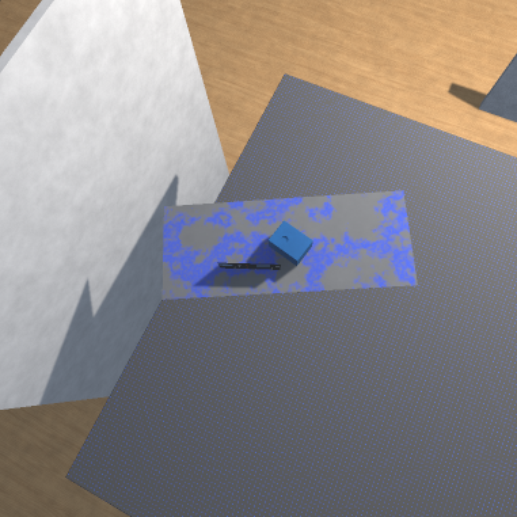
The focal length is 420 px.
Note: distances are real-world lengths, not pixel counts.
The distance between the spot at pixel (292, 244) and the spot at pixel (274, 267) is 2.7 inches.
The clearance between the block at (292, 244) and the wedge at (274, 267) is 0.7 inches.
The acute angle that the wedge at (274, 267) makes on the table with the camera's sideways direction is 3 degrees.
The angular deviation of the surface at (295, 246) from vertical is 90 degrees.
